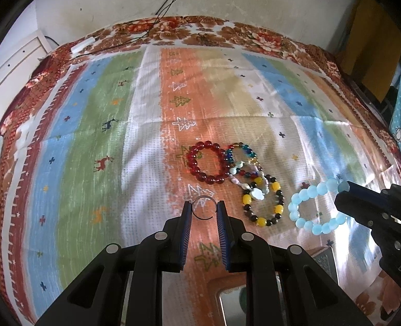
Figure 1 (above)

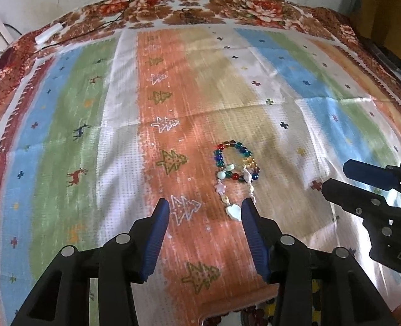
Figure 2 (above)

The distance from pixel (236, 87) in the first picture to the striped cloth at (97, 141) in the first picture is 335 mm.
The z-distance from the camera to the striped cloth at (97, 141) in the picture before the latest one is 238 mm.
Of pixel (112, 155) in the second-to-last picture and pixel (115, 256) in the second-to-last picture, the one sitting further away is pixel (112, 155) in the second-to-last picture.
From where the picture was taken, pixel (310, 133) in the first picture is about 312 mm away.
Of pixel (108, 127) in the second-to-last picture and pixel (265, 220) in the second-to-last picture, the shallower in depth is pixel (265, 220) in the second-to-last picture.
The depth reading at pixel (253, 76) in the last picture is 370 mm.
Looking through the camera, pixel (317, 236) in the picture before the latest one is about 184 mm away.
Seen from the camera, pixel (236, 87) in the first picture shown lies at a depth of 363 mm.
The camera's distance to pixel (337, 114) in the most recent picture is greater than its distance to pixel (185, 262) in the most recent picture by 141 mm.
